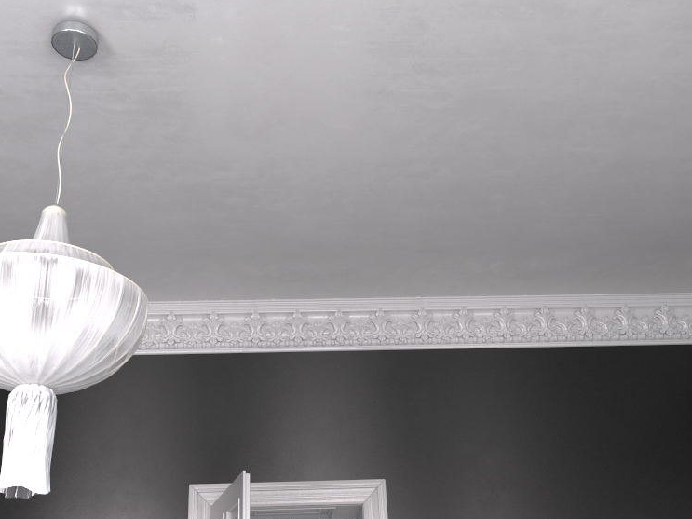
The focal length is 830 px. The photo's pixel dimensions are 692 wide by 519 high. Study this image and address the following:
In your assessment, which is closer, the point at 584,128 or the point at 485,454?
the point at 584,128

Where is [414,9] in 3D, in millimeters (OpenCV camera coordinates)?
(302, -1097, 3710)

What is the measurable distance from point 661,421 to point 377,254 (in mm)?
2519

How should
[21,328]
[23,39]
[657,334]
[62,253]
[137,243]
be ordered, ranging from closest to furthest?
[21,328] → [62,253] → [23,39] → [137,243] → [657,334]

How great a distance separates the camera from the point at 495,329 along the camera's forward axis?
6.40 m

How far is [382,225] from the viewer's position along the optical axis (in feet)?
17.7

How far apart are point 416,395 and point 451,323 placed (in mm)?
642

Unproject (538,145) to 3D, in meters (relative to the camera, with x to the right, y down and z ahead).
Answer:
(1.08, -0.63, 4.68)

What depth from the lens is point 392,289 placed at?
6256mm

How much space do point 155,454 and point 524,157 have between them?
3.28 meters

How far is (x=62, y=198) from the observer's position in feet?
16.1

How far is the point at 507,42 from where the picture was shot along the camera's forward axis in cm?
392

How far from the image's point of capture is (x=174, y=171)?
4.73 m

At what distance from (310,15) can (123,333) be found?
1.66 metres

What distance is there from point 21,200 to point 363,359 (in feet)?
8.91

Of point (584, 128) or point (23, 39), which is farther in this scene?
point (584, 128)

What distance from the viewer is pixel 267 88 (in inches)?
162

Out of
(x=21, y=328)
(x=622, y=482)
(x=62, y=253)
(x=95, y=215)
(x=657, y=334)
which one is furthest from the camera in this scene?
(x=657, y=334)

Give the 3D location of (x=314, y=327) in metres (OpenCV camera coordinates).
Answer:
(-0.24, 0.52, 6.31)

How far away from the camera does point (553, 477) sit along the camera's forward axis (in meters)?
5.94

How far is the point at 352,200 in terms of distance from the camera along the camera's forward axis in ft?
16.7

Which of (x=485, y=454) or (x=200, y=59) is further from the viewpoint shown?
(x=485, y=454)

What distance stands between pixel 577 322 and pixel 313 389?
214 cm
